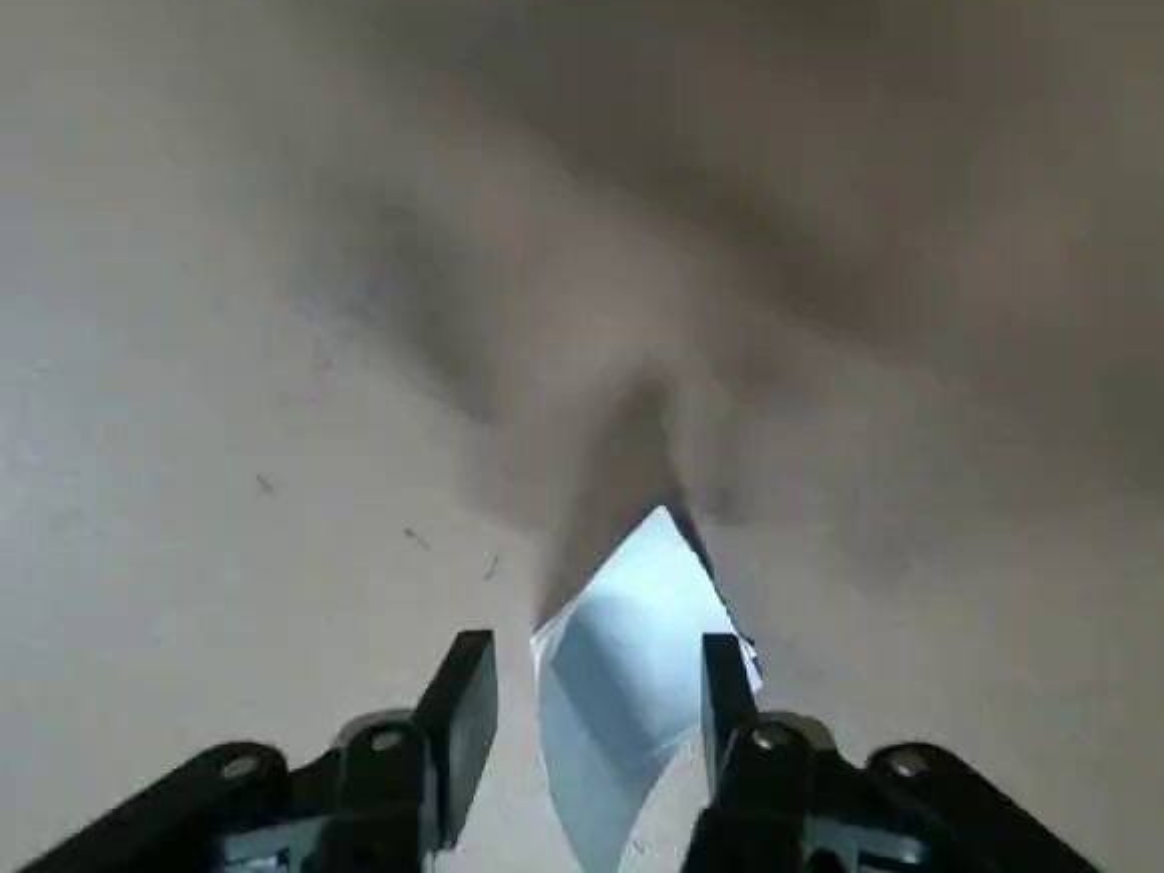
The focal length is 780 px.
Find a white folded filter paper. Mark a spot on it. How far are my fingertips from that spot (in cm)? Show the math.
Where the fingertips would meet: at (602, 667), depth ≈ 15.6 cm
White folded filter paper: at (621, 671), depth ≈ 18.6 cm
Forward = object depth − fingertip depth = 18.6 − 15.6 = 3.0 cm
Right of the fingertips ≈ 0.3 cm
Down from the fingertips ≈ 1.2 cm
Total distance = √(forward² + right² + down²) = √(3.0² + 0.3² + 1.2²) = 3.2 cm
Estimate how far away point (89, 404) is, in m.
0.171
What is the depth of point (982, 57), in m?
0.157
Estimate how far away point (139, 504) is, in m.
0.177
